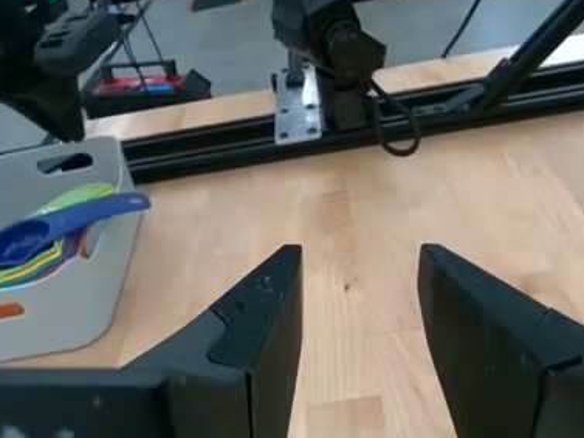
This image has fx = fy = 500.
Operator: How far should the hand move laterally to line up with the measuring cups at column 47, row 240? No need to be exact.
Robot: 0.21 m left
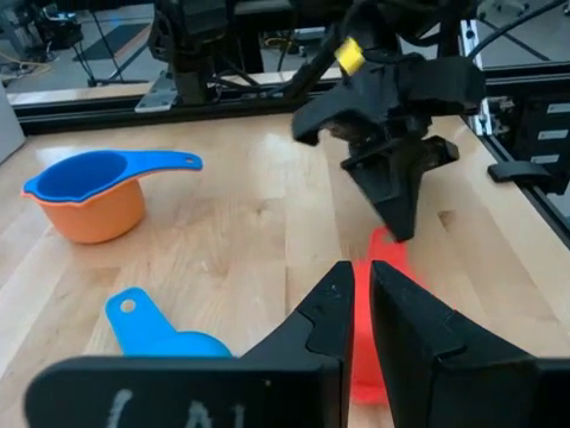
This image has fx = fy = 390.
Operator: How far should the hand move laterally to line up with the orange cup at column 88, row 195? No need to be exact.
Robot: 0.20 m left
